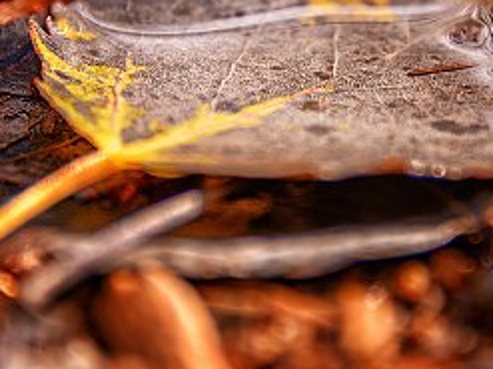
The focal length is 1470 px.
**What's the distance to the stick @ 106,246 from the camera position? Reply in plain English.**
The stick @ 106,246 is at a depth of 13.7 centimeters.

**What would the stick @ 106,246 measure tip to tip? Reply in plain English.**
A ruler laid along the stick @ 106,246 would read about 2.0 centimeters.

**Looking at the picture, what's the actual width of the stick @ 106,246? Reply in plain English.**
The breadth of the stick @ 106,246 is about 0.3 centimeters.

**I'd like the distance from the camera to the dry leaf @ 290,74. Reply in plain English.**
From the viewpoint of this photo, the dry leaf @ 290,74 is 16.1 centimeters away.

